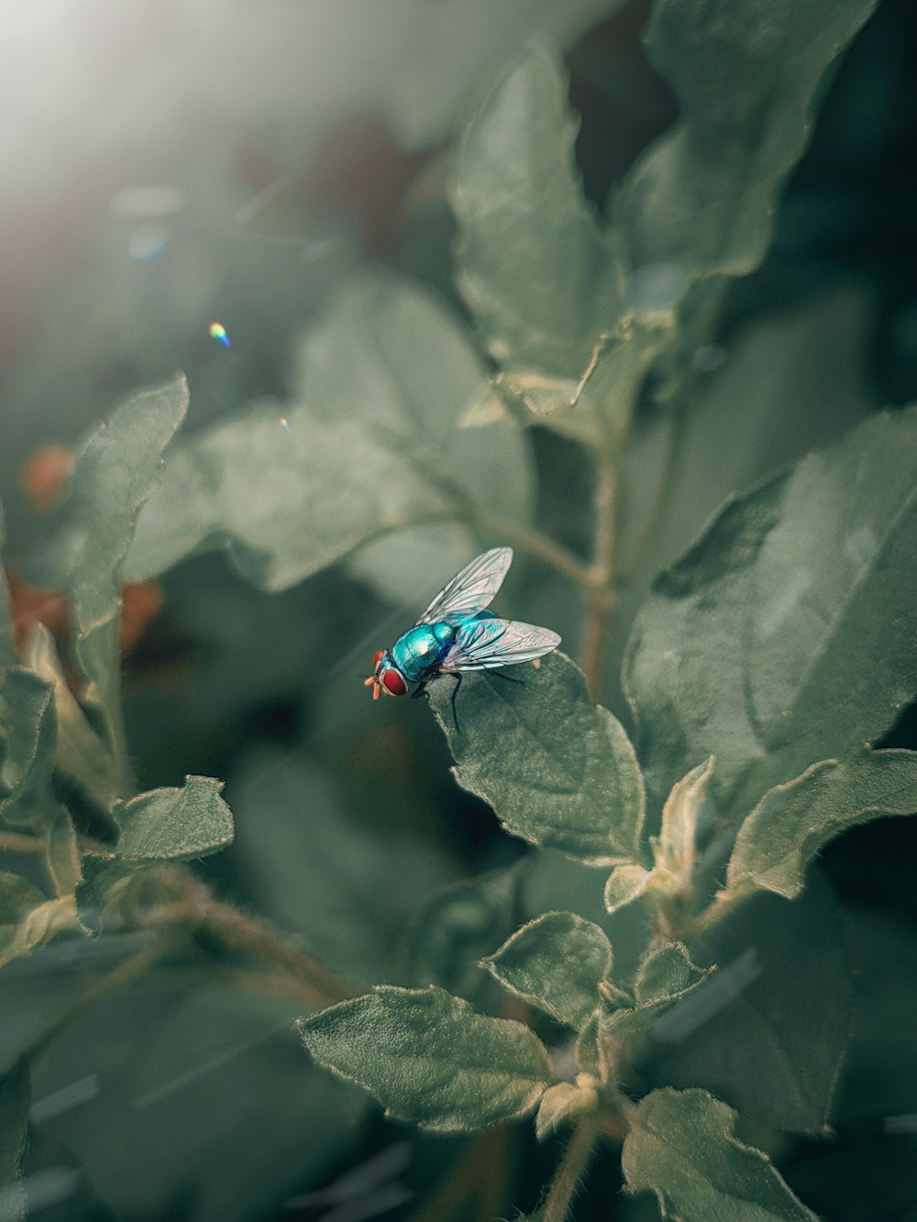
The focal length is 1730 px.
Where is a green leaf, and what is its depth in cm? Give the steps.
Position in the image: (348, 454)
Endpoints: (127, 567), (480, 388)
Span in the image = √((480 - 127)² + (567 - 388)²) = 396 px
True span ≈ 2.4 cm
Distance from the camera = focal length × true span / span in the image = 1730 × 2.4 / 396 = 10.5 cm
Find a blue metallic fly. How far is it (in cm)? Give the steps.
Position in the image: (458, 635)
Endpoints: (373, 687), (510, 562)
Span in the image = √((510 - 373)² + (687 - 562)²) = 185 px
True span ≈ 1.0 cm
Distance from the camera = focal length × true span / span in the image = 1730 × 1.0 / 185 = 9.4 cm
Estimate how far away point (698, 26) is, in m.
0.10
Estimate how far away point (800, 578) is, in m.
0.09
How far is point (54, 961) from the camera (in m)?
0.10
